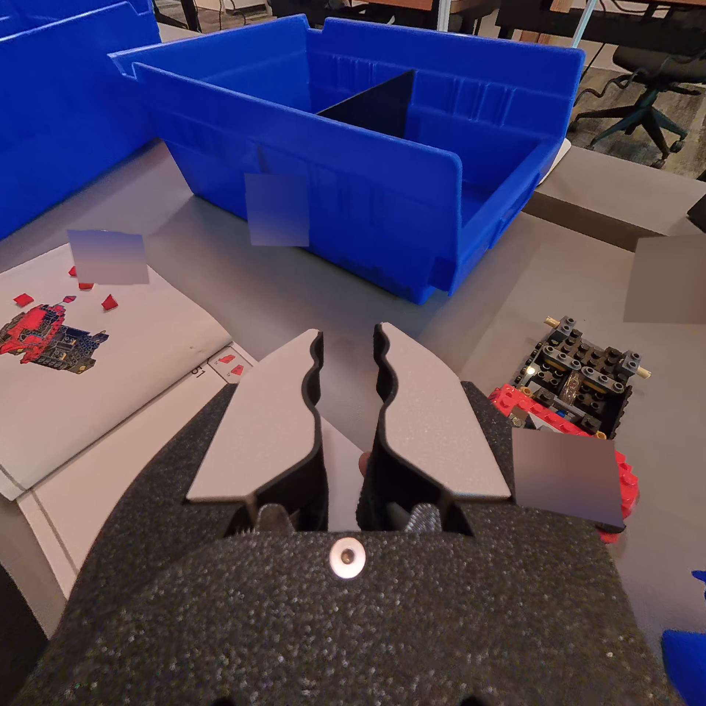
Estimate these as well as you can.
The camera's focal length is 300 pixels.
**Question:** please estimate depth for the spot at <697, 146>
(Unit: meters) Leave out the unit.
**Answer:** 1.99

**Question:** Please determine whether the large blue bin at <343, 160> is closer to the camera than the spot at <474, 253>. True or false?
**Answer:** True.

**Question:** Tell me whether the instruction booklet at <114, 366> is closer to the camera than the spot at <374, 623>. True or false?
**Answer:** False.

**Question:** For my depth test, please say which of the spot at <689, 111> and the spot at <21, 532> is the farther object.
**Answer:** spot at <689, 111>

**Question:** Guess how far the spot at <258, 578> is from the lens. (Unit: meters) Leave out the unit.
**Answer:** 0.05

